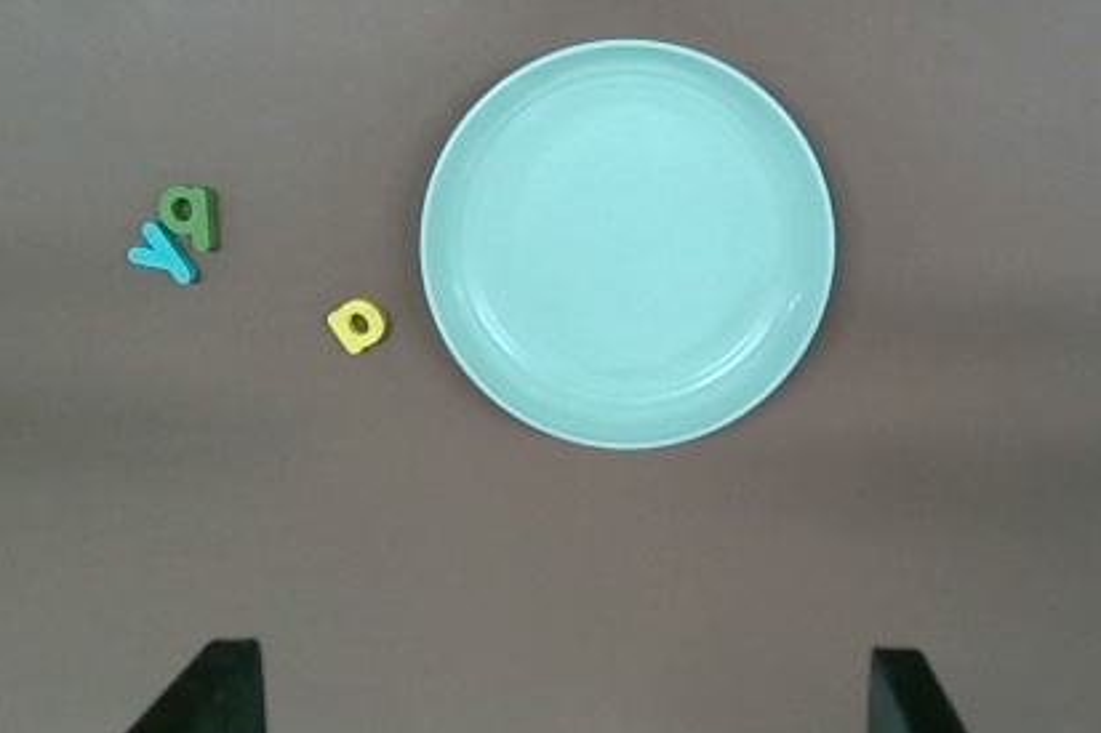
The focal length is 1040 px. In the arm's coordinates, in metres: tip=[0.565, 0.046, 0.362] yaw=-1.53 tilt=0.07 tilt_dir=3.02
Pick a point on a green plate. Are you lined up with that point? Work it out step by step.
Green plate: pixel (627, 238)
Going straight down, the gripper lands at: (622, 281)
Gap right in the picture ≈ 0.002 m
Gap up in the picture ≈ 0.022 m
Picture right, in the arm's axes = (cos(yaw), sin(yaw)) = (cos(-1.53), sin(-1.53)) = (0.041, -0.999)
Picture up, in the arm's axes = (-sin(yaw), cos(yaw)) = (0.999, 0.041)
Move = gap right × picture right + gap up × picture up = 0.002 × (0.041, -0.999) + 0.022 × (0.999, 0.041) = (0.022, -0.001) m
Target = tip + move = (0.565, 0.046) + (0.022, -0.001) = (0.587, 0.045) m
Distance to move = √(0.022² + (-0.001)²) = 0.022 m
Lined up (within 0.02 m)? 0.022 ≥ 0.02, so no
